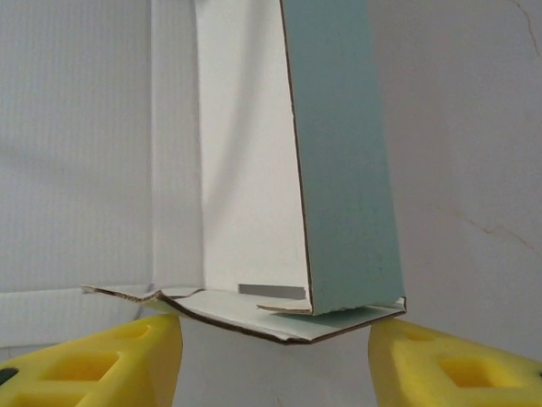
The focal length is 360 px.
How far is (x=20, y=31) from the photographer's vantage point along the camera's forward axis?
23.2 cm

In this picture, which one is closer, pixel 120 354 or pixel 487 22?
pixel 120 354

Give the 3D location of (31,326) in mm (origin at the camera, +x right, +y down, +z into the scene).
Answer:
(-128, 66, 192)

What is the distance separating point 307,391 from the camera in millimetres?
186

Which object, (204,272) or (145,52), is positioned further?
(145,52)

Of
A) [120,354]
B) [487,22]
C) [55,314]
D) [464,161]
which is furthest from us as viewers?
[487,22]

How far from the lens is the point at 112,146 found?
0.214 metres

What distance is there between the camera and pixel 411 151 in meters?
0.216

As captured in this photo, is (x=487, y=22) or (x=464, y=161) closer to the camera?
(x=464, y=161)

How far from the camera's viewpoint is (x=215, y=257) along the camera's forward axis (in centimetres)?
19.1

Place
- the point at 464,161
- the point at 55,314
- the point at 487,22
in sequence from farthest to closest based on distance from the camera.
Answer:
the point at 487,22 → the point at 464,161 → the point at 55,314

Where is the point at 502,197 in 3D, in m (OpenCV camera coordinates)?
(0.136, -0.003, 0.211)

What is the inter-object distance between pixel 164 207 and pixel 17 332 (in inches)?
3.97

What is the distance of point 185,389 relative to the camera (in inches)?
7.31

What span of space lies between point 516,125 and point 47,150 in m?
0.285

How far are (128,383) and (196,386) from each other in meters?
0.140

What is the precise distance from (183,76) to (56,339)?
0.166 meters

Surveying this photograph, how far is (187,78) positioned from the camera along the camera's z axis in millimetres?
224

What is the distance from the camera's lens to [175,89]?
223 millimetres

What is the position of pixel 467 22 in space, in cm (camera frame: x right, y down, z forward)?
(13.0, -12.0, 23.7)

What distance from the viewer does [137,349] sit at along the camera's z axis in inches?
2.79

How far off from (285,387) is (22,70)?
0.246 meters

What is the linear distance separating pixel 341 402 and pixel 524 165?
0.568 ft
